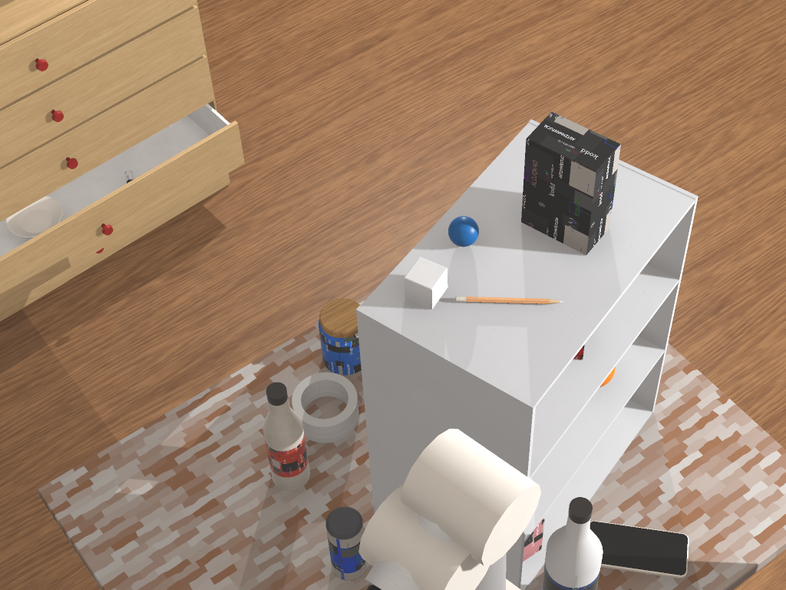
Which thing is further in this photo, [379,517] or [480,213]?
[480,213]

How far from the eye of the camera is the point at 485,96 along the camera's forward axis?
12.947 ft

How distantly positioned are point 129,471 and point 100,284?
4.772 ft

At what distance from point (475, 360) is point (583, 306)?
0.159 m

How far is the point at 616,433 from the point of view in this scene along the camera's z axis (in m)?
2.179

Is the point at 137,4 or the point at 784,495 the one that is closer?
the point at 784,495

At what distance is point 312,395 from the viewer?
7.332ft

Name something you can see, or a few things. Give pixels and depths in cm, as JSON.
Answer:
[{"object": "jar", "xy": [340, 336], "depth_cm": 219.2}, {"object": "box", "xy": [569, 182], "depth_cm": 168.0}]

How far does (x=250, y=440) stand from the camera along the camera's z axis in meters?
2.202

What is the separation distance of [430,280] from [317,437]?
577 mm

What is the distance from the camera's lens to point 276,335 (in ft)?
11.261

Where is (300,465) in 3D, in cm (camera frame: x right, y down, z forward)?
(-14.2, 26.2, 210.0)

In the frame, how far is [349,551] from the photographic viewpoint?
1.968 m

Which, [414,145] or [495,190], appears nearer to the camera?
[495,190]

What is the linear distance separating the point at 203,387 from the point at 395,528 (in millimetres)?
1828

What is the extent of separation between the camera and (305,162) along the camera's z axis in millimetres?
3805

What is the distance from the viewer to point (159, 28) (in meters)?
3.235

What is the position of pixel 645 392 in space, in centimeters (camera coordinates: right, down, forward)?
(40.1, 15.4, 217.8)
